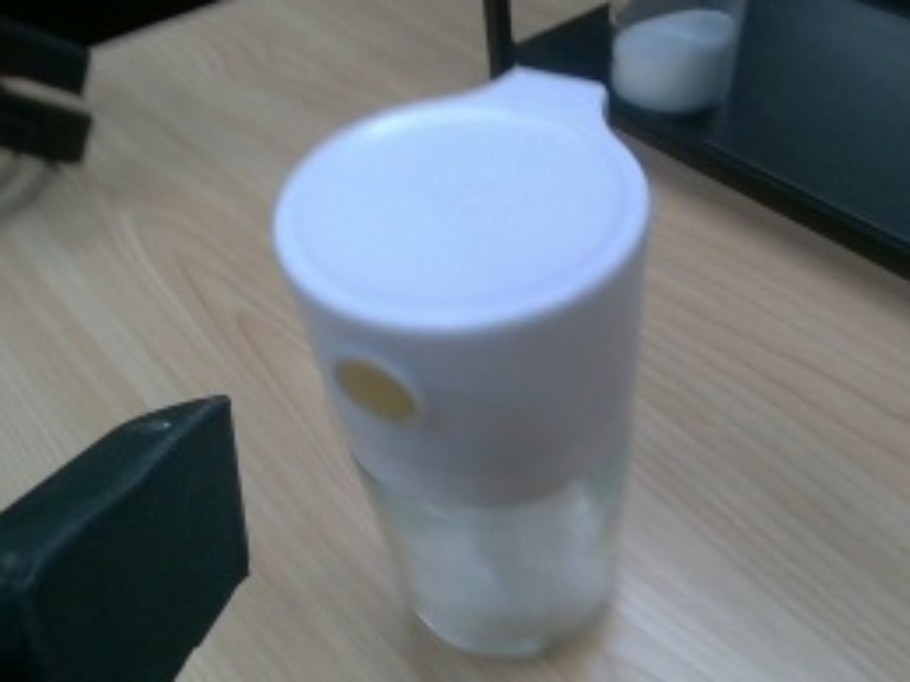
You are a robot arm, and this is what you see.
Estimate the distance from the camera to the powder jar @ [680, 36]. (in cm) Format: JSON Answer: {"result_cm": 32.6}
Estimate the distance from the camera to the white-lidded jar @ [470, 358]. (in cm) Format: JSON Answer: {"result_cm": 10.6}
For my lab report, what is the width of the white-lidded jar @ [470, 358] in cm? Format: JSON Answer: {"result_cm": 5.3}
